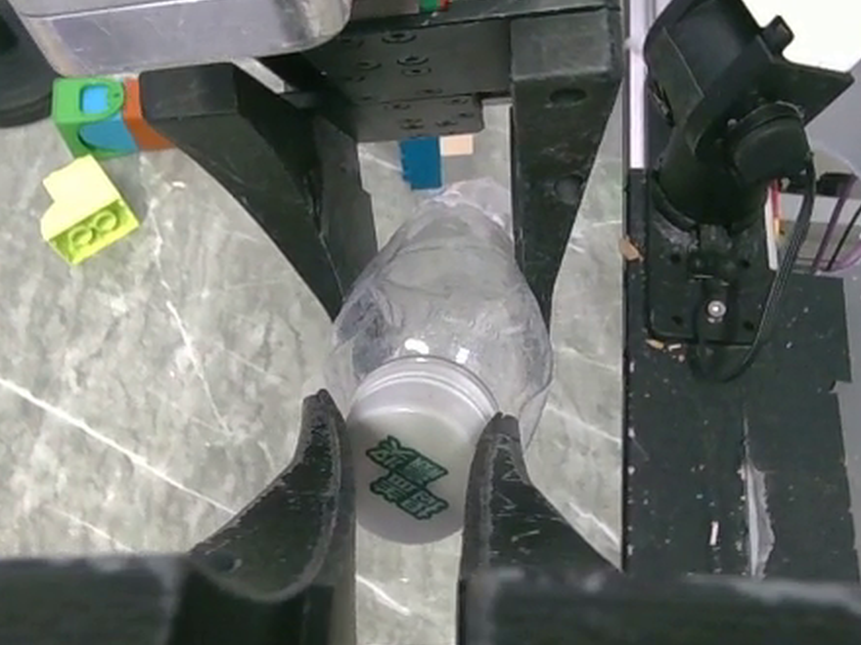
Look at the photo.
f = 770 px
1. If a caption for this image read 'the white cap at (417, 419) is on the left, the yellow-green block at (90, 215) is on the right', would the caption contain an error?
yes
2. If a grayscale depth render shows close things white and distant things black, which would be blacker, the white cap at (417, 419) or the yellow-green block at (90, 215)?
the yellow-green block
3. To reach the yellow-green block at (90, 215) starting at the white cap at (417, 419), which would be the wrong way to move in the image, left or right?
right
